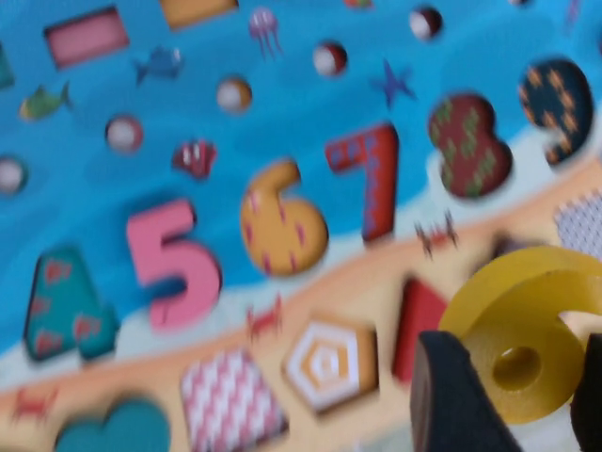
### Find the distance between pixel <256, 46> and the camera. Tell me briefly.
The distance between the lens and pixel <256, 46> is 211 mm.

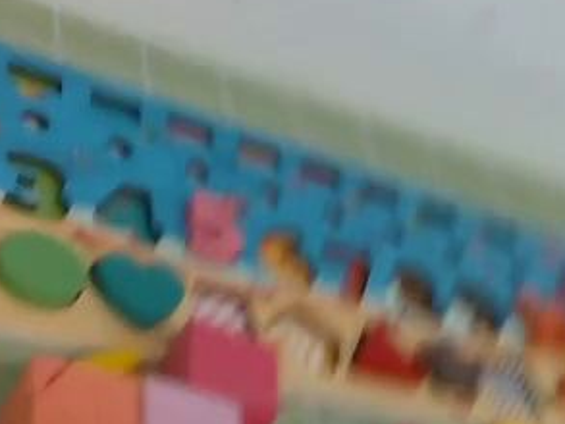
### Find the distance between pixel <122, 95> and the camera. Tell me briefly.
The distance between the lens and pixel <122, 95> is 564 mm.

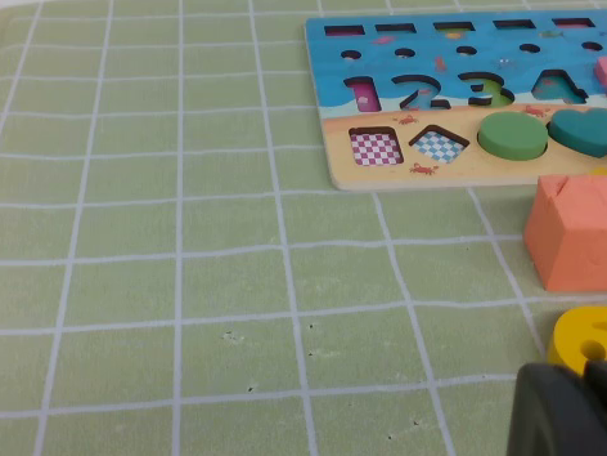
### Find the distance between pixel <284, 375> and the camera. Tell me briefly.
The distance between the lens and pixel <284, 375> is 294 mm.

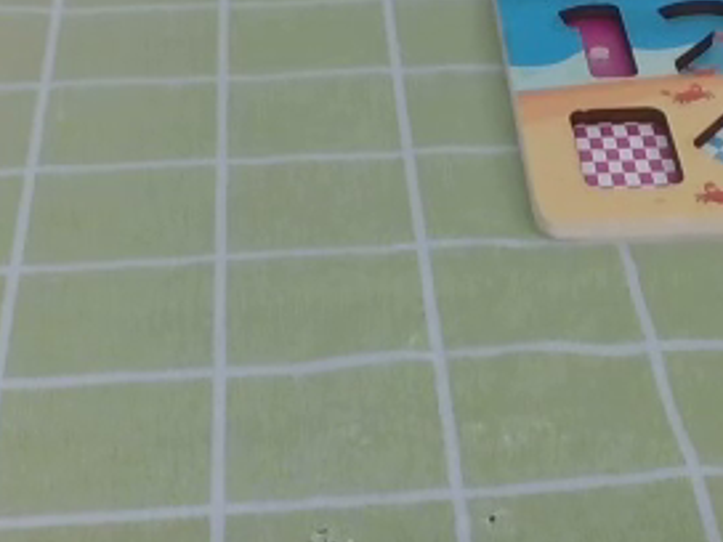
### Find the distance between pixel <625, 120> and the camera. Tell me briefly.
The distance between the lens and pixel <625, 120> is 412 mm.

